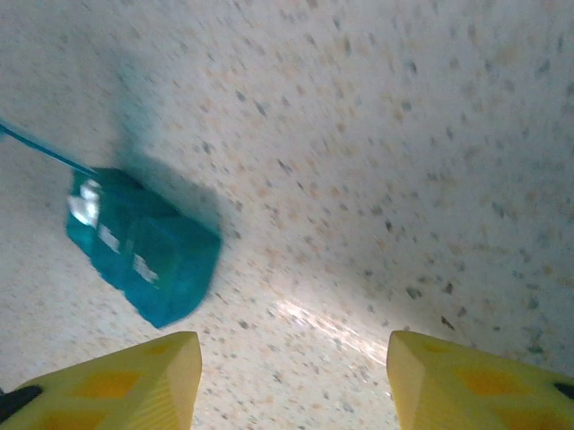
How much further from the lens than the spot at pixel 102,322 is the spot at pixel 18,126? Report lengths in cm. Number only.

4

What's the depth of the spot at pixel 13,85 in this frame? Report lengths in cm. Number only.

25

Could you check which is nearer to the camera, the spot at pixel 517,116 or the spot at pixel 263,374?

spot at pixel 517,116

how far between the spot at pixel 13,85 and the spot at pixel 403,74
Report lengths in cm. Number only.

28

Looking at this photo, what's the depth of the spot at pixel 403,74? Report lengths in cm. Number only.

10

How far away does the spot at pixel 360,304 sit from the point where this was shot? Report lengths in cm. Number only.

11

